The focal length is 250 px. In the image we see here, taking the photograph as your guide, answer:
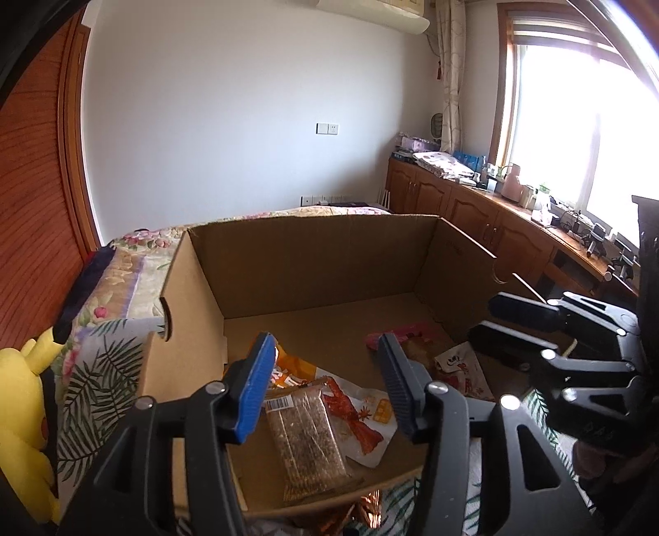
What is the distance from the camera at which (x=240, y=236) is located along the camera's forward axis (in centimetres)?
24.0

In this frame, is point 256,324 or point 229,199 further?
point 229,199

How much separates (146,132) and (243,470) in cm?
196.2

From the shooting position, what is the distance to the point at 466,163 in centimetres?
152.8

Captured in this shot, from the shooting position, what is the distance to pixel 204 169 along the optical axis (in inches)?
61.27

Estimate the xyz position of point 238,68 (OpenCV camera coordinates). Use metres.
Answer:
(-0.608, -1.387, 1.208)

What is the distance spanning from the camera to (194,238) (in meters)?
0.224

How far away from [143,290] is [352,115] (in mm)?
1821

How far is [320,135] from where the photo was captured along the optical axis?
170.9cm

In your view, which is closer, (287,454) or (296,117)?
(287,454)

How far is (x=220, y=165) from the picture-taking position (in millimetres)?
1585

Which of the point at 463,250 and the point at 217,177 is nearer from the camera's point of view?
the point at 463,250

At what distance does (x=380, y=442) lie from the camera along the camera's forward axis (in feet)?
0.567

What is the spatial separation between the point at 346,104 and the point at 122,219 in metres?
1.954

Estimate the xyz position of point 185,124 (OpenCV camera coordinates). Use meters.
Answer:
(-0.974, -1.024, 1.310)

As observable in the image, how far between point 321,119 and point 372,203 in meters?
0.876

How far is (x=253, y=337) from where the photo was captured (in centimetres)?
27.2

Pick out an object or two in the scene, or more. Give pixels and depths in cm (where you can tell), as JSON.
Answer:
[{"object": "clear-wrapped brown cracker pack", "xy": [307, 436]}, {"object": "gold foil wrapper", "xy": [363, 513]}, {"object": "cardboard box", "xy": [312, 255], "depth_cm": 27.8}, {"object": "orange packet", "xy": [288, 370], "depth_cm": 22.8}, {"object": "yellow plush toy", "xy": [25, 412]}]
